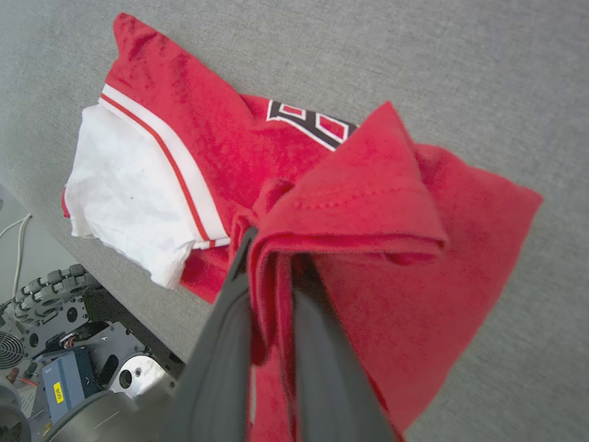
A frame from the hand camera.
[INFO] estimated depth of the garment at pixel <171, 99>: 19.7 centimetres
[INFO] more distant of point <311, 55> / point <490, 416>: point <311, 55>
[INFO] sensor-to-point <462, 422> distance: 15.9 centimetres
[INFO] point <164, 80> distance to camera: 20.1 centimetres
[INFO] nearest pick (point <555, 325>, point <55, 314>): point <555, 325>
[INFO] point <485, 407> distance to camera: 15.7 centimetres
